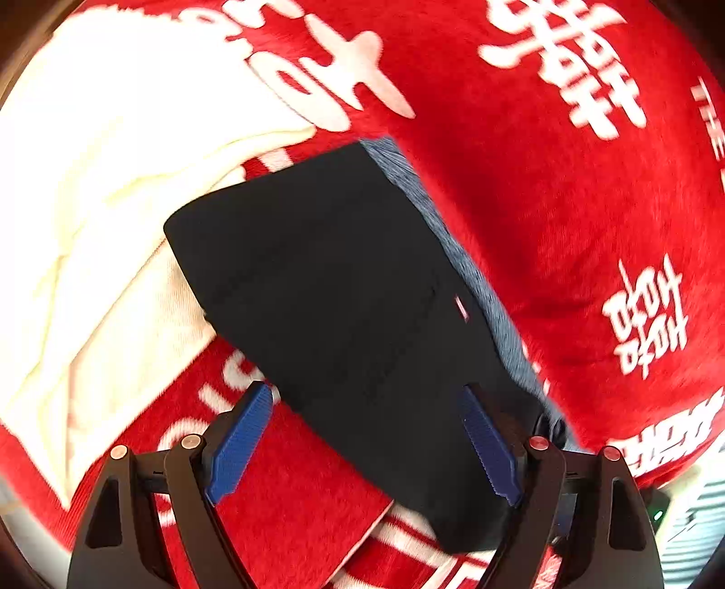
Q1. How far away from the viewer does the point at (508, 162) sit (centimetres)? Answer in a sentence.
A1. The point at (508, 162) lies at roughly 21.2 centimetres from the camera.

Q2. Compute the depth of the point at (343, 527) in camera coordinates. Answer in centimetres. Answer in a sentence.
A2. The estimated depth of the point at (343, 527) from the camera is 13.0 centimetres.

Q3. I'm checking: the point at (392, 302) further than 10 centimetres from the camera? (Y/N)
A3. Y

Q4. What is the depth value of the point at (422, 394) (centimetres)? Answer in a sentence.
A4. The point at (422, 394) has a depth from the camera of 16.6 centimetres.

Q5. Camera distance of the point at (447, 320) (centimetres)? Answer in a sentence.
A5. The estimated depth of the point at (447, 320) from the camera is 19.1 centimetres.

